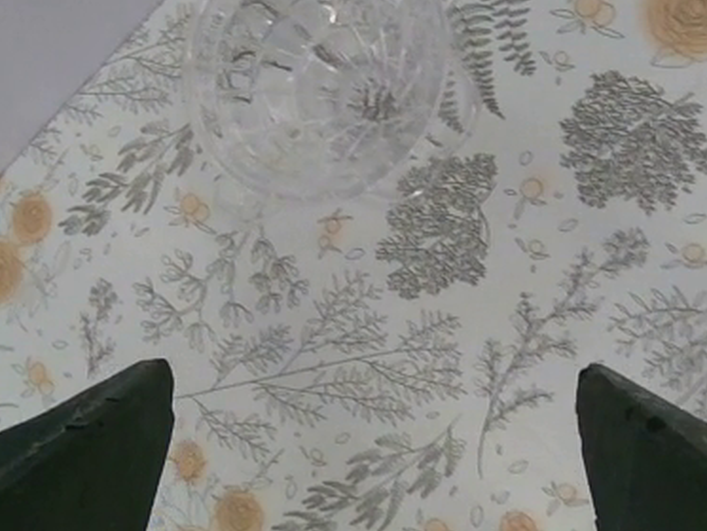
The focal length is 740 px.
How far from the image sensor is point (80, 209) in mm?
411

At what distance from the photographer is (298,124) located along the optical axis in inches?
14.32

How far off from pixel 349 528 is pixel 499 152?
19.3cm

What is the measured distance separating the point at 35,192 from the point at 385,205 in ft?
0.682

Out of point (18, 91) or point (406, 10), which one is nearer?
point (406, 10)

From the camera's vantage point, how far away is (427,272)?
1.124ft

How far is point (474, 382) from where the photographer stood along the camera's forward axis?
0.336 meters

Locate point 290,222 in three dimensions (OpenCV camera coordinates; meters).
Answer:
(-0.030, -0.021, 0.367)

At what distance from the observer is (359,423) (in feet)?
1.168

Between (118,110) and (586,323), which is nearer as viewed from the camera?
(586,323)

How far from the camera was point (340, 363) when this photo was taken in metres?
0.359

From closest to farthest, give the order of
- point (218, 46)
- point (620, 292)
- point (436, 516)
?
point (620, 292) < point (436, 516) < point (218, 46)

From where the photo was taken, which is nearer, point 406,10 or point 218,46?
point 406,10

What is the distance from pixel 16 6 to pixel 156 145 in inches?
3.57

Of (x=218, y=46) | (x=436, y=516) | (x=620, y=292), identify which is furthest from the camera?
(x=218, y=46)

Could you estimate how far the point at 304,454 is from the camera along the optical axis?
36.7 centimetres

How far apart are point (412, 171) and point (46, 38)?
0.190 m

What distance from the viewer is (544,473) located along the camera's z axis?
32.5cm

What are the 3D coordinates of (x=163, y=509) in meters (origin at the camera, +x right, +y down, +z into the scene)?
(-0.101, 0.131, 0.397)

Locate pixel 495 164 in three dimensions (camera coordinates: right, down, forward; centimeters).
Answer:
(6.4, -4.5, 33.1)

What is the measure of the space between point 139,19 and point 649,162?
0.877 ft

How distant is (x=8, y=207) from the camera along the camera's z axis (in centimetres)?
42.9

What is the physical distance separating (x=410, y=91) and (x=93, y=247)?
19.4 centimetres
